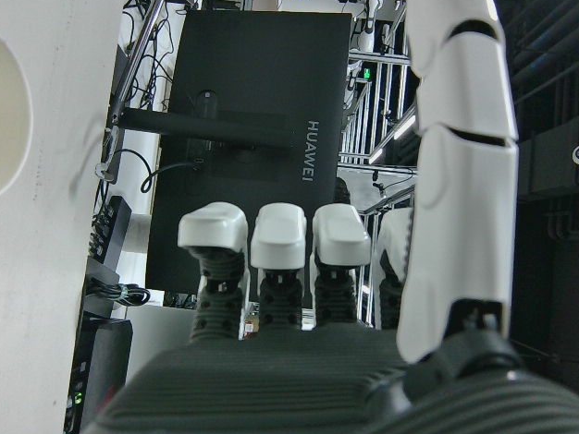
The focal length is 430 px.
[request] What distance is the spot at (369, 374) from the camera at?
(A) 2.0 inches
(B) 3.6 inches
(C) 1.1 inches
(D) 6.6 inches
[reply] (B) 3.6 inches
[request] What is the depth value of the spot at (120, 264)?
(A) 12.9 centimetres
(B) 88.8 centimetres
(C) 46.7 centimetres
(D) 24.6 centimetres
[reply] (B) 88.8 centimetres
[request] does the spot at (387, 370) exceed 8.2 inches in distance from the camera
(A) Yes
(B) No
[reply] (B) No
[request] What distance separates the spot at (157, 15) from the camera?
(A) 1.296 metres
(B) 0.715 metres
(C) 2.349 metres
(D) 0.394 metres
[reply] (B) 0.715 metres
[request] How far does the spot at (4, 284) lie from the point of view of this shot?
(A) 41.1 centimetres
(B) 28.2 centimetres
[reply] (A) 41.1 centimetres
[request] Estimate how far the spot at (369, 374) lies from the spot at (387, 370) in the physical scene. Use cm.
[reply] 0.4 centimetres
